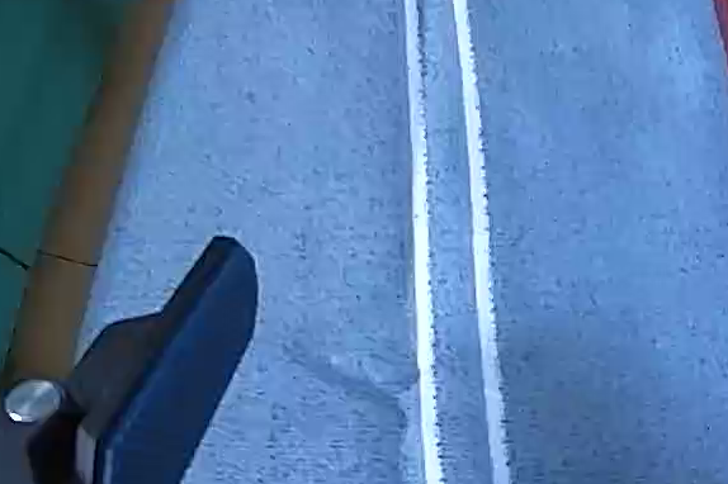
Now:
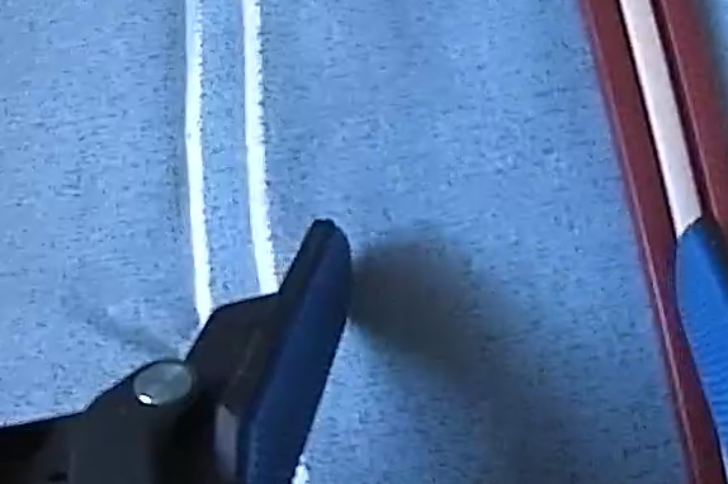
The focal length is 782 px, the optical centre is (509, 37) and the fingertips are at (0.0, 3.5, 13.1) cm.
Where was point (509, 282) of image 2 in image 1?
[686, 358]
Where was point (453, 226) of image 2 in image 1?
[645, 311]
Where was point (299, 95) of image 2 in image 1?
[518, 192]
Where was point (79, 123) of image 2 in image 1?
[306, 193]
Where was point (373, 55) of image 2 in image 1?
[580, 164]
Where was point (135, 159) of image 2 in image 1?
[363, 231]
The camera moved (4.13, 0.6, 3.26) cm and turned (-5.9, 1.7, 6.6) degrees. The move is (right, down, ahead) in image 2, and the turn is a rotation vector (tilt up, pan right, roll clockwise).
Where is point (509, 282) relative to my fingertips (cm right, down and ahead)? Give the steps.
Same point in image 1: (686, 358)
Lens distortion: too large to triangulate
Depth ≈ 13.3 cm
Right of the camera = (x - centre x) * depth / focal length = (509 - 509) * 13.3 / 782 = 0.0 cm
Down from the camera = (y - centre y) * depth / focal length = (282 - 37) * 13.3 / 782 = 4.2 cm
Offset = (right, down, depth) - fingertips = (0.0, 4.2, 13.3) - (0.0, 3.5, 13.1) = (0.0, 0.7, 0.2) cm
Is that point where the fingertips would close? yes
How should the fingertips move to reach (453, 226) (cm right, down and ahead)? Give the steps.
Same point in image 1: (645, 311)
Lens distortion: large, but it has little effect on this depth
Corrected for the turn = (645, 311) rotated by (5.9, -1.7, -6.6) degrees = (643, 207)
Disparity in x = 643 - 453 = 190 px
Pixels from centre = 643 - 509 = 134 px
Depth = (focal length * move right - pixels from centre * move ahead) / disparity = (782 * 4.13 - 134 * 3.26) / 190 = (3229.66 - 436.84) / 190 = 2792.82 / 190 = 14.7 cm
Right of the camera = (x - centre x) * depth / focal length = (453 - 509) * 14.7 / 782 = -1.1 cm
Down from the camera = (y - centre y) * depth / focal length = (226 - 37) * 14.7 / 782 = 3.6 cm
Offset = (right, down, depth) - fingertips = (-1.1, 3.6, 14.7) - (0.0, 3.5, 13.1) = (-1.1, 0.1, 1.6) cm
Is that point where the fingertips would close? no
